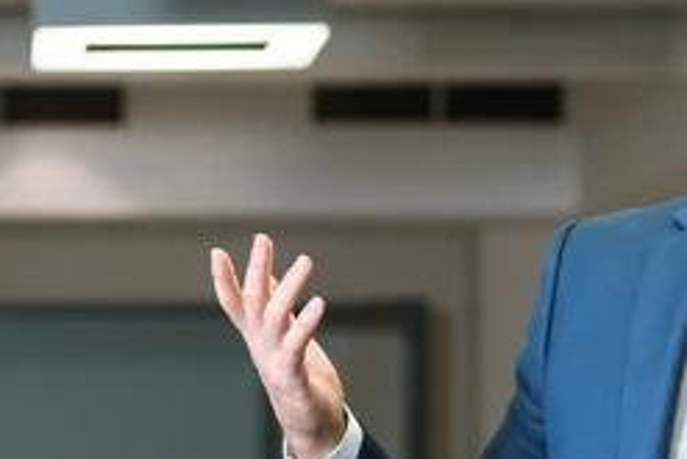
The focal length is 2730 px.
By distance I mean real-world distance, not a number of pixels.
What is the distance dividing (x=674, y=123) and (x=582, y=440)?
26.5 feet

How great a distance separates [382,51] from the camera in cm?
926

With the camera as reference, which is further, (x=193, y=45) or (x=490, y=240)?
(x=490, y=240)

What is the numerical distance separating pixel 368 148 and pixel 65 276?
1.78 m

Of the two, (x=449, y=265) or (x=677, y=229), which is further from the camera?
(x=449, y=265)

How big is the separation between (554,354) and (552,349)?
1cm

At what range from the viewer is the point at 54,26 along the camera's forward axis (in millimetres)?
6117

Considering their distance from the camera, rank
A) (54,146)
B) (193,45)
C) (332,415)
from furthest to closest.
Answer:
(54,146), (193,45), (332,415)

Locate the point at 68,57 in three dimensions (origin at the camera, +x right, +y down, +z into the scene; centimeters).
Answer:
(-64, -40, 637)

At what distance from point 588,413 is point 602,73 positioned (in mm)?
7424

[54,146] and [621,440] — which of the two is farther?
[54,146]

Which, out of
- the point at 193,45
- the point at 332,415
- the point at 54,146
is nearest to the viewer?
the point at 332,415

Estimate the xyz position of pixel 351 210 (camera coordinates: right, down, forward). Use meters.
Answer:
(0.04, -0.09, 12.58)

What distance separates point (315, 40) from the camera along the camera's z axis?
6152 mm

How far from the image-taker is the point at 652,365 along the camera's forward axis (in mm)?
2053

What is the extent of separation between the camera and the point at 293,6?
615 centimetres

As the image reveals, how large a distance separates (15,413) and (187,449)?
0.84m

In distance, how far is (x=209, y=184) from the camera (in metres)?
12.4

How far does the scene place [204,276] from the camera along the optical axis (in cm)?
1329

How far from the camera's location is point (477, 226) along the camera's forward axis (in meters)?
13.1

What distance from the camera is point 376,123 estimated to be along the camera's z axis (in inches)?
495

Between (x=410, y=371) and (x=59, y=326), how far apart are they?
1.70m

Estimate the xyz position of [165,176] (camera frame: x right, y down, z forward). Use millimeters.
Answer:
(-802, -238, 12345)
